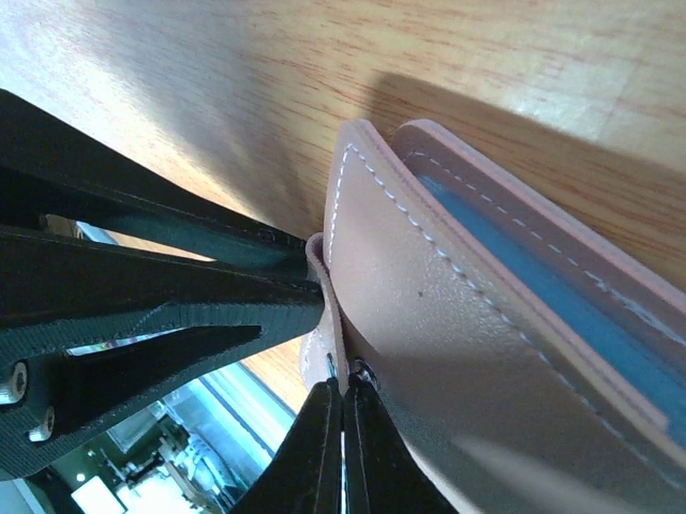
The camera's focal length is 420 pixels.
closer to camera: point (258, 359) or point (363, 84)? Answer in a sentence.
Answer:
The nearer one is point (363, 84).
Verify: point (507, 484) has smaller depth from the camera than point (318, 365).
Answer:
Yes
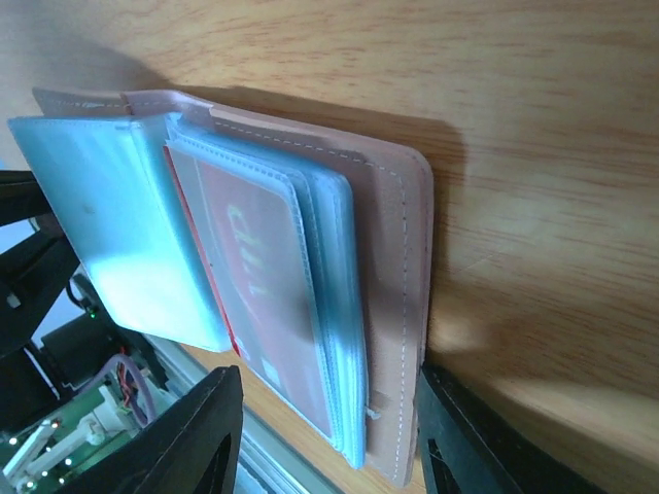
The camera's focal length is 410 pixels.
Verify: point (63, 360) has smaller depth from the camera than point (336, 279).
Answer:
No
